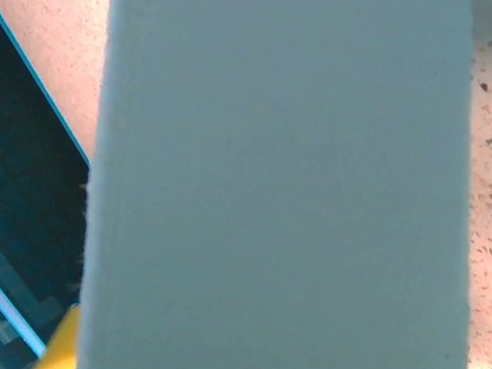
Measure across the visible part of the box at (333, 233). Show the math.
Physical size ≈ 4.3 cm
Edge pixels: (89, 231), (467, 235)
Size in the image = sqrt((467 - 89)^2 + (235 - 231)^2) = 378 px
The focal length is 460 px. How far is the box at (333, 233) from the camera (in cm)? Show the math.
Distance from the camera = focal length * physical size / size in the image = 460 * 4.3 / 378 = 5.2 cm
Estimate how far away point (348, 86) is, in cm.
5.4
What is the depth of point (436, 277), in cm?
5.3
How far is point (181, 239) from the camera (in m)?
0.052
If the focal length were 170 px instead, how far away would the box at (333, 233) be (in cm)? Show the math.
Distance from the camera = focal length * physical size / size in the image = 170 * 4.3 / 378 = 1.9 cm
